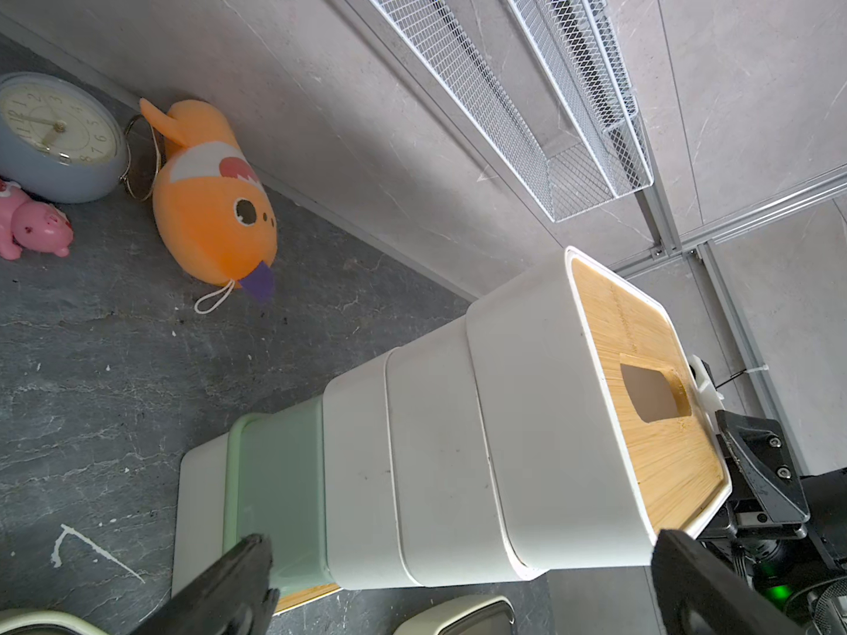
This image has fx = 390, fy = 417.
[request] does the gripper need to shift right to line up with the clock near [46, 135]
A) Yes
B) No
[reply] B
[request] Please report the up or down distance, in the wrist camera image, between the gripper's pointing line and the clock near [46, 135].
A) up 3 inches
B) down 3 inches
[reply] A
[request] Determine if the end effector, advanced 26 inches along its pointing direction, would still be short of the clock near [46, 135].
A) Yes
B) No
[reply] B
[request] Lateral offset, tool tip to the pink toy near [27, 221]?
A) right 13 inches
B) left 13 inches
[reply] B
[request] Find the left/right offset of the orange fish toy near [214, 213] relative to the tips of the gripper.
A) left 9 inches
B) right 9 inches
[reply] A
[request] What distance along the pointing axis separates the jaws from the pink toy near [27, 221]?
A) 3 inches
B) 5 inches
C) 9 inches
[reply] C
[request] How far must the end effector move forward until its tips are level with the orange fish toy near [214, 213]?
A) 11 inches
B) 5 inches
C) 1 inch
D) 3 inches
[reply] A
